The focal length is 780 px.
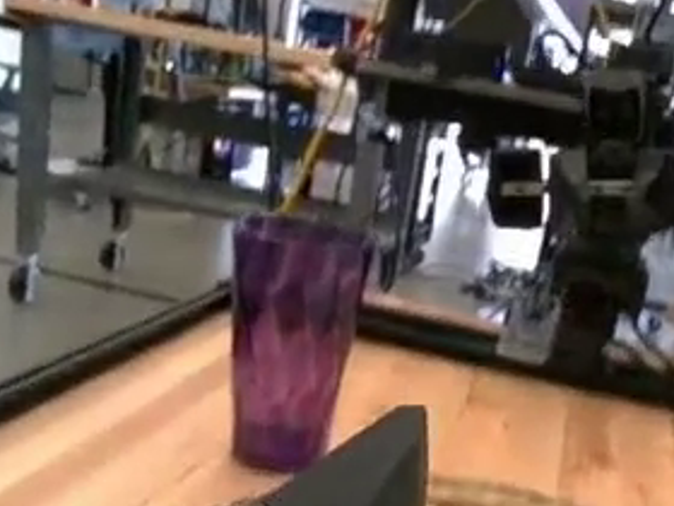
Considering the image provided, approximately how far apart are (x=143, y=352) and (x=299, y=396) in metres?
0.188

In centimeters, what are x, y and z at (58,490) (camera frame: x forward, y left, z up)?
(44.9, 14.7, -12.9)

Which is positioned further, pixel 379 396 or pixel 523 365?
pixel 523 365

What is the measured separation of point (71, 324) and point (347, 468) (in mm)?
2555

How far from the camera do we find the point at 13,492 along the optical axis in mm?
444

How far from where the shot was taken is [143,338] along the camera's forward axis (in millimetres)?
664

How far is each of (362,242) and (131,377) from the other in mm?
203

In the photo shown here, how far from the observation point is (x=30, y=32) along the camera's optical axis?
8.587 feet

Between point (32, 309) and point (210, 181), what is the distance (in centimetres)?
83.8

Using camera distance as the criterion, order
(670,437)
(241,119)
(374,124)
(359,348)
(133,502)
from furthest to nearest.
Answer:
(241,119), (374,124), (359,348), (670,437), (133,502)

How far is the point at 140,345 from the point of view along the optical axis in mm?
654

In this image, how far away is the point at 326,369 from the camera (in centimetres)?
51.2

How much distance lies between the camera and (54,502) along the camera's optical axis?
1.440ft

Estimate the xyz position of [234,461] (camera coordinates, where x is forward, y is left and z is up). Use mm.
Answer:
(496, 61, -129)

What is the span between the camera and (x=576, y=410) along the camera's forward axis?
618mm

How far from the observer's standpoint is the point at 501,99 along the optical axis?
975 millimetres

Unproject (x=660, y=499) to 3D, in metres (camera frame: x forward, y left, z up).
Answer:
(0.494, -0.220, -0.169)

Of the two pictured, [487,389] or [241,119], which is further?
[241,119]

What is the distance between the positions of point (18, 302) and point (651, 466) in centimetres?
244.6

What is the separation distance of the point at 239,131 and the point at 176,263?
0.669 m

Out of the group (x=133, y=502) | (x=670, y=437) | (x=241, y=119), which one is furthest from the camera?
(x=241, y=119)

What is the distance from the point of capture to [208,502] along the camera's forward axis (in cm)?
44.7
